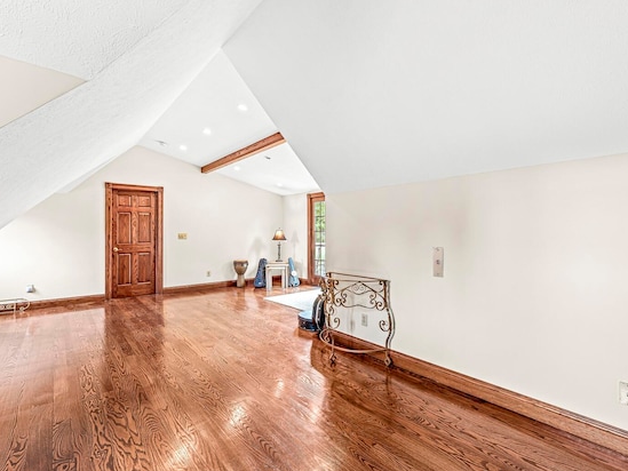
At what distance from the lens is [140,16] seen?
3.92 feet

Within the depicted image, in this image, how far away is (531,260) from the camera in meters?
2.05

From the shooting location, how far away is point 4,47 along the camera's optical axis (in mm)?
1078

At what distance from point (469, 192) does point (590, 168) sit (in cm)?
72

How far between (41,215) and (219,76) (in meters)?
4.19

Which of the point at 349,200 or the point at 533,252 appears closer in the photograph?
the point at 533,252

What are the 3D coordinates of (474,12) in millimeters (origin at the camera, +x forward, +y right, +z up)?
(1492, 759, 1058)

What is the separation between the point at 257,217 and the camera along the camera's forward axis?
7856mm

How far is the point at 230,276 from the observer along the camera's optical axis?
7402mm

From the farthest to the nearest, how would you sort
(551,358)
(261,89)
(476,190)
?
(261,89)
(476,190)
(551,358)

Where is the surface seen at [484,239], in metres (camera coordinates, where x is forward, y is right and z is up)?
(2.29, 1.24, -0.03)

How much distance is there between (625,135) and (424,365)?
80.3 inches

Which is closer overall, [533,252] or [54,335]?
[533,252]

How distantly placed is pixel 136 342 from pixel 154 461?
2.23 m

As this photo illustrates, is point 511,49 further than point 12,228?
No

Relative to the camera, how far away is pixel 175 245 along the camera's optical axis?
6.74 meters

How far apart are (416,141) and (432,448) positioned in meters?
1.97

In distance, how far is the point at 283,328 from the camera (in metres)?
4.12

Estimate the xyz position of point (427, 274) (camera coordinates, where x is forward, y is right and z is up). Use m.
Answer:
(2.68, 0.95, -0.33)

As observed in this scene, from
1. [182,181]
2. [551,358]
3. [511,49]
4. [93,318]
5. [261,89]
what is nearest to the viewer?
[511,49]

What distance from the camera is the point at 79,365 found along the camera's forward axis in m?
3.05

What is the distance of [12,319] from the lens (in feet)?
15.4

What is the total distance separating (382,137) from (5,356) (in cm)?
413
